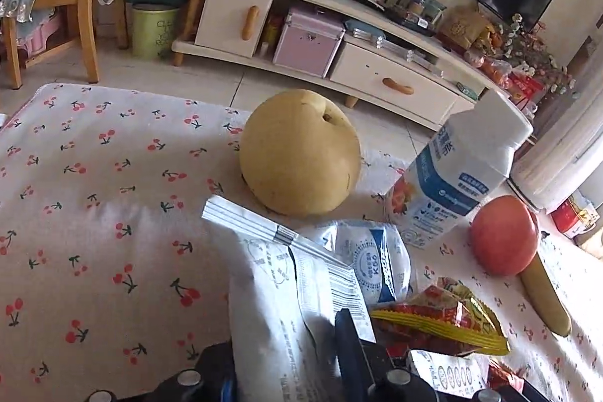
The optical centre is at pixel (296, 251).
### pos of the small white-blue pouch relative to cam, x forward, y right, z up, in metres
0.188, 0.050, -0.009

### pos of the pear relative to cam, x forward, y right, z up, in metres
0.164, 0.003, 0.051

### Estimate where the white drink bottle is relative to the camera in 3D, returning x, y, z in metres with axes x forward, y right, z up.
0.176, 0.103, 0.043

